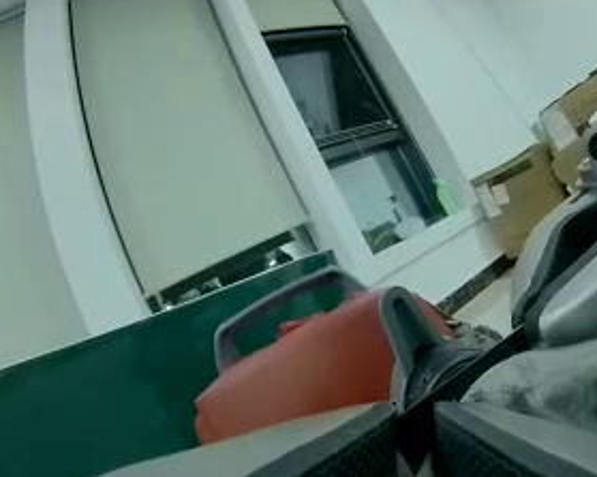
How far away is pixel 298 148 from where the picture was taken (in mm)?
1477

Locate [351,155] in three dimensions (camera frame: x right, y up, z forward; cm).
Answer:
(30.1, 50.0, 189.1)

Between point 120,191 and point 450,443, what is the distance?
161.9 centimetres

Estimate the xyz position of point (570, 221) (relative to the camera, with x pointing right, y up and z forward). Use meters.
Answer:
(0.138, 0.010, 0.127)

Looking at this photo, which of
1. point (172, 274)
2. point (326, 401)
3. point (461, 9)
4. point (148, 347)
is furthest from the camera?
point (461, 9)

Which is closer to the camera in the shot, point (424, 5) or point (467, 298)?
point (467, 298)

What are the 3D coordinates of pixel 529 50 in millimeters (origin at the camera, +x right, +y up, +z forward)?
(1833, 1678, 2042)

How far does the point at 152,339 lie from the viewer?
22.35 inches

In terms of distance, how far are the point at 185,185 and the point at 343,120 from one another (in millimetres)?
980

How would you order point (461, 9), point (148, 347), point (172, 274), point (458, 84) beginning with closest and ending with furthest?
point (148, 347), point (172, 274), point (458, 84), point (461, 9)

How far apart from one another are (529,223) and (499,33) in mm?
2029

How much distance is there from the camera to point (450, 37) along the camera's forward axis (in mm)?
1944

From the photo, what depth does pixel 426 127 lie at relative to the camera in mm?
1770

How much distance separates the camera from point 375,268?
1.408m

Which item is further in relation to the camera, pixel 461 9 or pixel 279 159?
pixel 461 9

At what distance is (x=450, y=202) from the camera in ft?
5.631

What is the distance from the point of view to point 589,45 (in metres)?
1.585

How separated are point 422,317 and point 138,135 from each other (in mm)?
1664

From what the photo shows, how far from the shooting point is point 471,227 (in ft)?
5.175

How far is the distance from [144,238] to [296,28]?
1.506 meters

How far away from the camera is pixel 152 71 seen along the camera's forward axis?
1.611m

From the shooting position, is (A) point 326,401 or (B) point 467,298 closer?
(A) point 326,401

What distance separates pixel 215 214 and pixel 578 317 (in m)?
1.504
